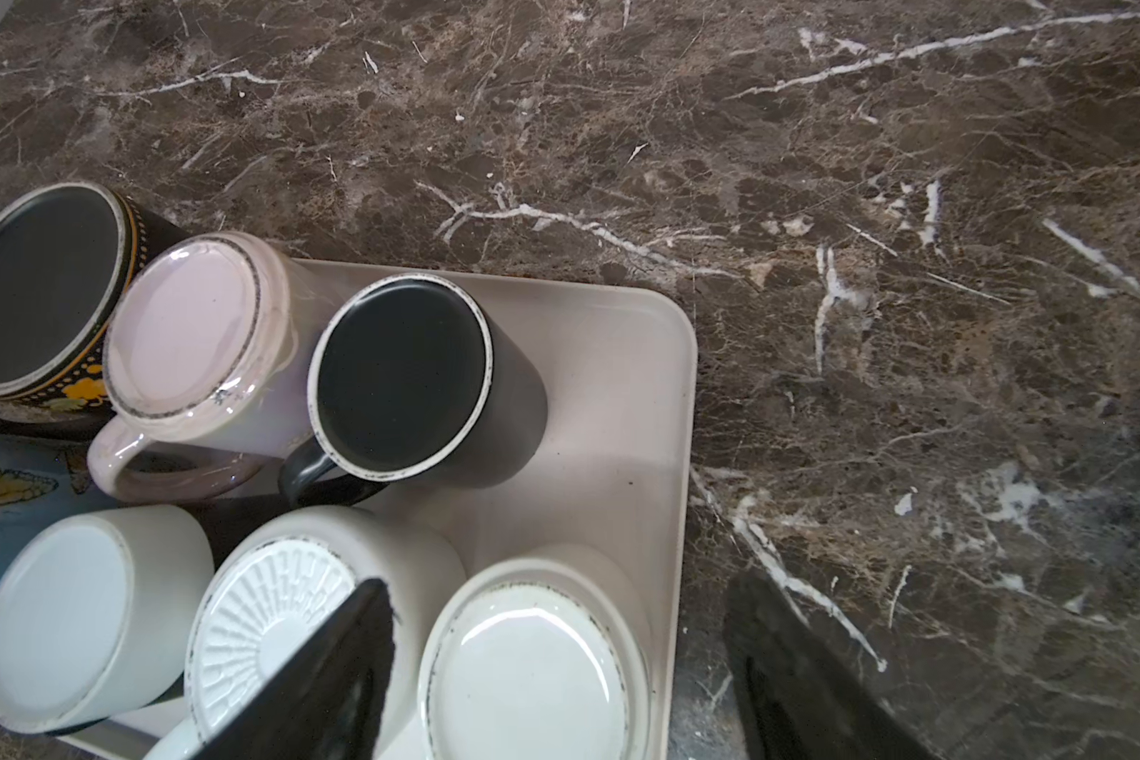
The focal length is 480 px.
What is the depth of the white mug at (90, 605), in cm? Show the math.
True size ≈ 7.2 cm
Edge pixels: (67, 518), (120, 712)
Size in pixels = √((120 − 67)² + (712 − 518)²) = 201 px
Depth = focal length × true size ÷ size in pixels = 480 × 7.2 ÷ 201 = 17.2 cm
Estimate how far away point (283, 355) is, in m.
0.189
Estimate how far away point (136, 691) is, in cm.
17.6
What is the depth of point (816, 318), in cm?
26.4
